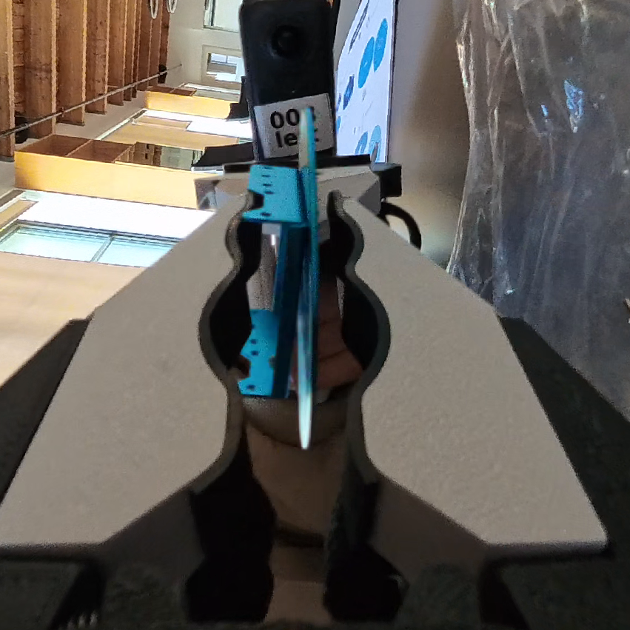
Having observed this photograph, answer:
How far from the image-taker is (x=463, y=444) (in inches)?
3.00

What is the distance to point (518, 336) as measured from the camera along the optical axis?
0.305 feet

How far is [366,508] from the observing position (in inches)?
2.93

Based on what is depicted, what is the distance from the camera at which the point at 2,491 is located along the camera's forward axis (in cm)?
7.0

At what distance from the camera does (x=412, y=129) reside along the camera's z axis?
31.2 centimetres

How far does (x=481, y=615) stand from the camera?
6.7 centimetres

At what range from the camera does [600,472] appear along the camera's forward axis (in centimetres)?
7.3

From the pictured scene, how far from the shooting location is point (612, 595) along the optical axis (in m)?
0.062

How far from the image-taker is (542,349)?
0.091m
